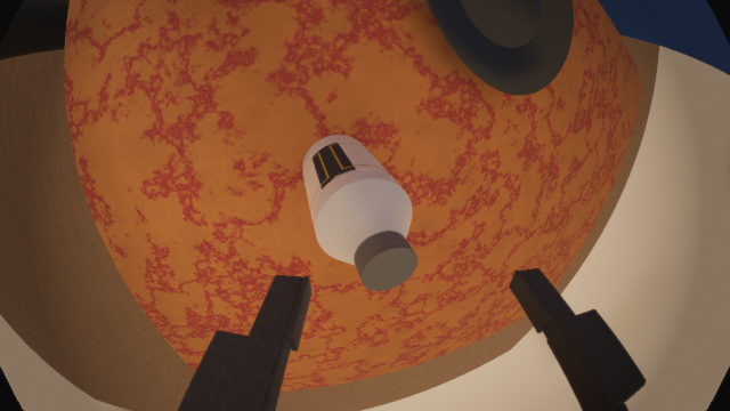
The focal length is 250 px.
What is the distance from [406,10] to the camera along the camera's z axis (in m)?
0.162

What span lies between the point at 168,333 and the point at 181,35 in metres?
0.404

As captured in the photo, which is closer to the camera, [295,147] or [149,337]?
[295,147]

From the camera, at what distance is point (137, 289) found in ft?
0.702

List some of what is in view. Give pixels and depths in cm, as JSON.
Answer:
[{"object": "bottle", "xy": [359, 211], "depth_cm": 12.6}]

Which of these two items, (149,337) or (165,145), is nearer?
(165,145)

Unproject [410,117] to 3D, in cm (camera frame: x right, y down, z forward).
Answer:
(4.2, -8.2, 21.7)

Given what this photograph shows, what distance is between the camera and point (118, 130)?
0.132 m

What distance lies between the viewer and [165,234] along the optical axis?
0.197 metres

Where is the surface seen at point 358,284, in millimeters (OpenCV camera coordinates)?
(-8, 105, 317)

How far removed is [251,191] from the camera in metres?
0.208

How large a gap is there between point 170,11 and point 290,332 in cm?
22.9

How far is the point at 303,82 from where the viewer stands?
0.572 feet

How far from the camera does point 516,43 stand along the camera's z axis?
0.644 feet

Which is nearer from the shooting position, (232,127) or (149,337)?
(232,127)

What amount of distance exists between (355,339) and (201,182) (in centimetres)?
36.1

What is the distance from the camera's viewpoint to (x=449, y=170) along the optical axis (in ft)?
0.864

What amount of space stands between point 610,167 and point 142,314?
2186mm
